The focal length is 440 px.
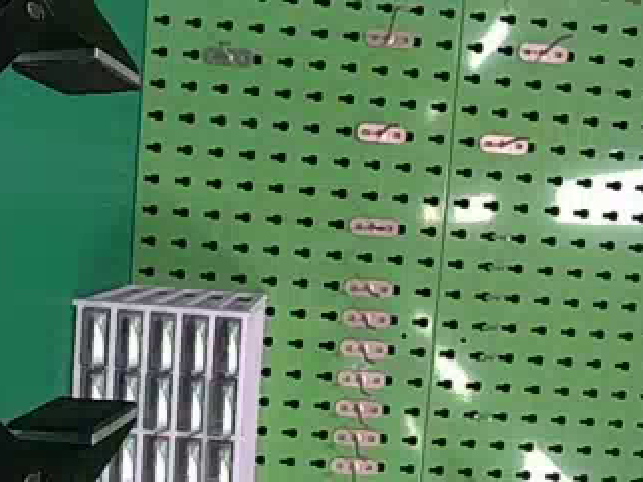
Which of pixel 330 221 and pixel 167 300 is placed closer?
pixel 167 300

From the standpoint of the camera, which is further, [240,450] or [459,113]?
[459,113]

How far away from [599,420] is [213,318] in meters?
0.637

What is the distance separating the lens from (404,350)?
2.249 feet

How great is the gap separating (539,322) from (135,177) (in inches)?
26.67

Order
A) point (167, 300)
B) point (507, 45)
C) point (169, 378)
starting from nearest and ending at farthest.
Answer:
1. point (169, 378)
2. point (167, 300)
3. point (507, 45)

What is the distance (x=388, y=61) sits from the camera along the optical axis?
2.180ft

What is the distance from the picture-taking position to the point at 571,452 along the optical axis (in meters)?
0.685

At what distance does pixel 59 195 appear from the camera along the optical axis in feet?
1.658

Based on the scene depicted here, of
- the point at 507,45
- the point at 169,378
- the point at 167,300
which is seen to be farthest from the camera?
the point at 507,45

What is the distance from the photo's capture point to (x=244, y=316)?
54.2 centimetres

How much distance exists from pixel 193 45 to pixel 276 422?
607mm

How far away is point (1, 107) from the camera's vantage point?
1.381 feet

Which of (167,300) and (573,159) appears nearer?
(167,300)

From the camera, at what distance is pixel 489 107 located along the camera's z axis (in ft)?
2.175

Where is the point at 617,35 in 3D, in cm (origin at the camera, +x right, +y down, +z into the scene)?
(46.3, -32.2, 65.1)

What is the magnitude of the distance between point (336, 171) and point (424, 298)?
0.243 meters

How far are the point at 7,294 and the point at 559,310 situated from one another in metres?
0.735

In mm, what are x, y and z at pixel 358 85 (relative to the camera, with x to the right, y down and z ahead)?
(58, -240, 668)

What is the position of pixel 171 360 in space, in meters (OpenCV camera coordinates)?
(-0.185, 0.148, 0.545)

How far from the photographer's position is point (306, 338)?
69.0cm

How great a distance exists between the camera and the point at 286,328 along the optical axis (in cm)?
69.0

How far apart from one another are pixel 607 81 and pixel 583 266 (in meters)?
0.293
